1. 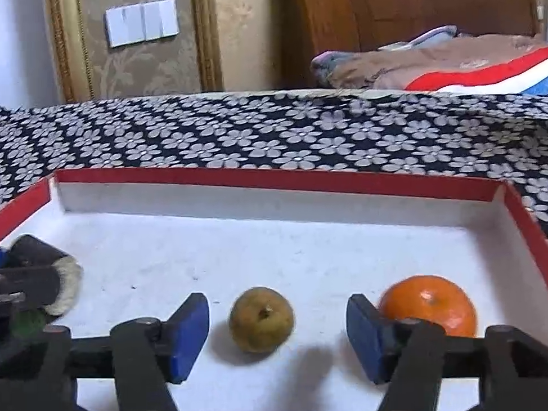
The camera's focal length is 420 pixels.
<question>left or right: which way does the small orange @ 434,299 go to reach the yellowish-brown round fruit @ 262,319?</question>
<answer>Left</answer>
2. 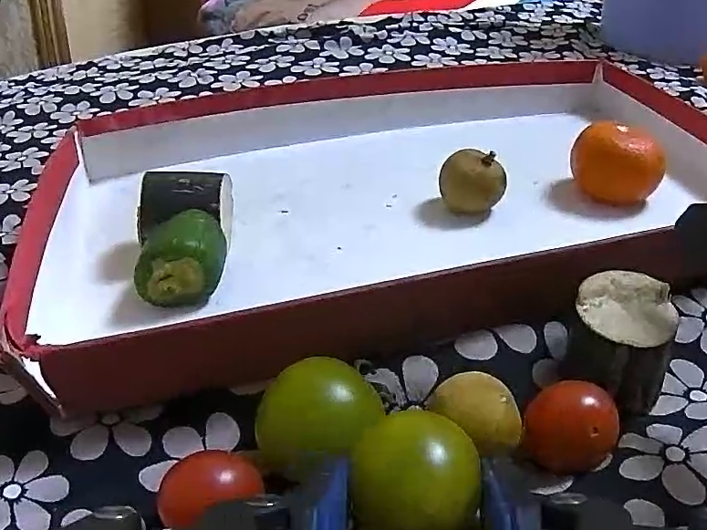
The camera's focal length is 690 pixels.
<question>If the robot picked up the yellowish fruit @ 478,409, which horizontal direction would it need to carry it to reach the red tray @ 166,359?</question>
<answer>Left</answer>
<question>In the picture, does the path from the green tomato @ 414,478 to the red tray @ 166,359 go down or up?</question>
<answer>Up</answer>
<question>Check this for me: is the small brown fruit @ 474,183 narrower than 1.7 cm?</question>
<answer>No</answer>
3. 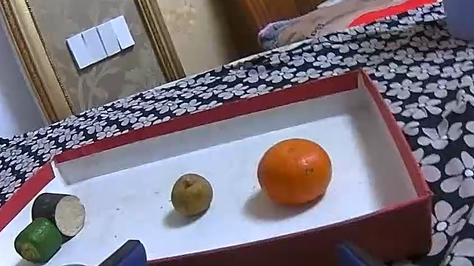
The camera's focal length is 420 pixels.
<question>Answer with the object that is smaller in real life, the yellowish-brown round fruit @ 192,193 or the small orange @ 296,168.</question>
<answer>The yellowish-brown round fruit</answer>
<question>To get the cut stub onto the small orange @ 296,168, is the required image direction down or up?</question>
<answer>Up</answer>
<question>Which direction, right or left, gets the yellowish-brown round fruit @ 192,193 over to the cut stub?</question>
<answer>Left</answer>
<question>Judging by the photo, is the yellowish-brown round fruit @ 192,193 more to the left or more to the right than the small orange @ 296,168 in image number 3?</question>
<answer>Left</answer>
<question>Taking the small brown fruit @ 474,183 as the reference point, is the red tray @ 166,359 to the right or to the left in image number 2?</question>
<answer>Left</answer>
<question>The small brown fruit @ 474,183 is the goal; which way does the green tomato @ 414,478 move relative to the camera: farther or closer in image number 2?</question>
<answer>Farther</answer>
